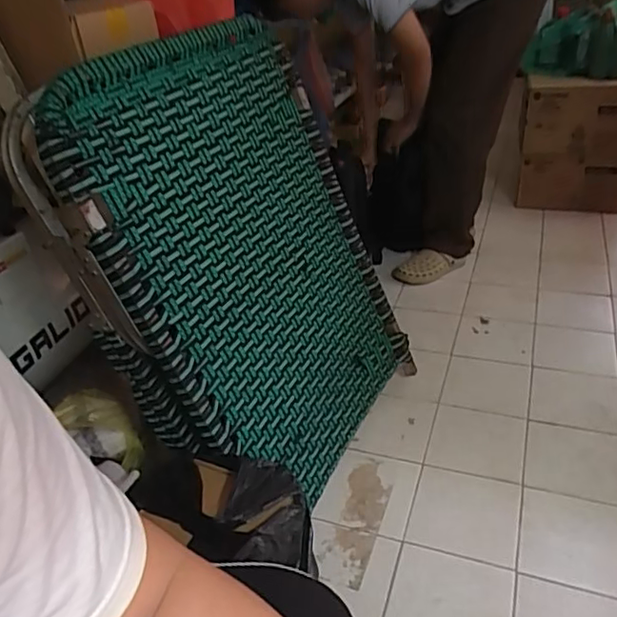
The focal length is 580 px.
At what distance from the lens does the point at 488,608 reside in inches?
39.22

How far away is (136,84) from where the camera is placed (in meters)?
0.870

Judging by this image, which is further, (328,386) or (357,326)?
(357,326)

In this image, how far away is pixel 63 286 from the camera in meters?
1.293

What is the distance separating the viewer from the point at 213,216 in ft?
3.206

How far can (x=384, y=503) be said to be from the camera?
3.919ft

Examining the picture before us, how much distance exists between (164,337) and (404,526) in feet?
2.088

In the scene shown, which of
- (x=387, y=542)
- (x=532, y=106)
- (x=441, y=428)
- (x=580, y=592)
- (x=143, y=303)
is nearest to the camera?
(x=143, y=303)

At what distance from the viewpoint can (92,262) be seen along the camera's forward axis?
794 mm

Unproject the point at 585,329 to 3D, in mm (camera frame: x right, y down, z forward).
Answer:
(806, 63, 1719)

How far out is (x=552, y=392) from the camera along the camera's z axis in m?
1.466

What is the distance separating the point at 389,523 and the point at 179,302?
24.61 inches

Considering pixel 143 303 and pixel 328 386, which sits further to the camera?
pixel 328 386

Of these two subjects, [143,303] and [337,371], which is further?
[337,371]

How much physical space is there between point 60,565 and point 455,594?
914 mm

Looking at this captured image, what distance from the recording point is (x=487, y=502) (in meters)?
1.188

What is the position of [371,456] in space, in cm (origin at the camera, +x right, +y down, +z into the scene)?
(14.2, 33.5, 131.1)

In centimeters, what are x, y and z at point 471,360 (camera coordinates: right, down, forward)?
(44.9, 14.3, 161.1)

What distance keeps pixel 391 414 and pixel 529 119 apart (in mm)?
1562

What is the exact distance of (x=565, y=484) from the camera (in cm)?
122.4

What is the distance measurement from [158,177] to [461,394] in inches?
37.49

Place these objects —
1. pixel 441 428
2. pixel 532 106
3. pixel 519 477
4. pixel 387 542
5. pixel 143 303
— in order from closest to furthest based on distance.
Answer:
1. pixel 143 303
2. pixel 387 542
3. pixel 519 477
4. pixel 441 428
5. pixel 532 106

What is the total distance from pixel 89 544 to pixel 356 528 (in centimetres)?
93.0
